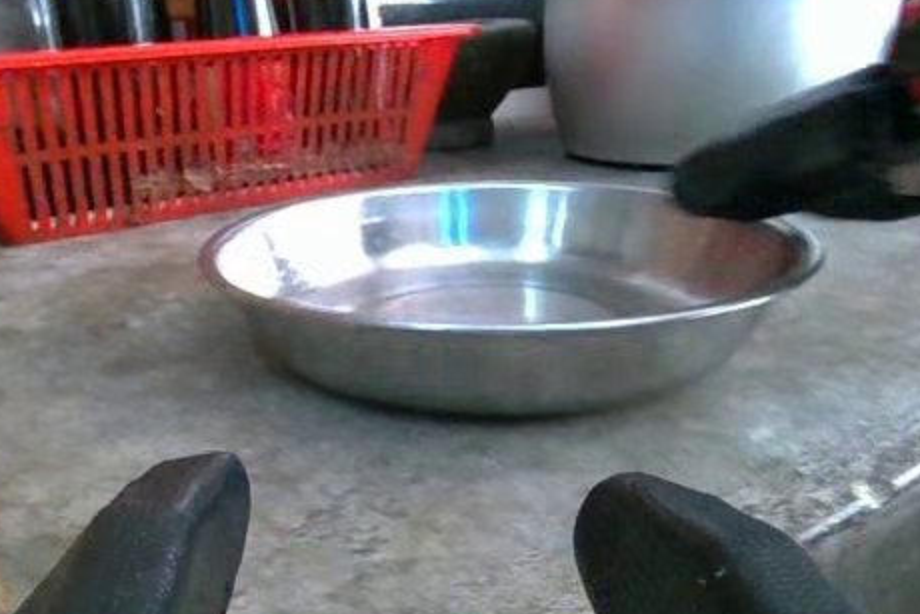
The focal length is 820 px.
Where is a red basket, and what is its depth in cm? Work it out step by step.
Pixel: (99, 139)
Opposite edges: (174, 45), (185, 214)
Size in pixels = √((185 − 174)² + (214 − 45)²) = 169 px
Physical size ≈ 8.3 cm
Depth = focal length × physical size / size in pixels = 820 × 8.3 / 169 = 40.3 cm
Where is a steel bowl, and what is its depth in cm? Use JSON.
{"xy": [459, 299], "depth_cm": 27.2}
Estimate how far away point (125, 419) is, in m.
0.21
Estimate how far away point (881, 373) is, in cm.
20.9
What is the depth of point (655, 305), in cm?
25.5
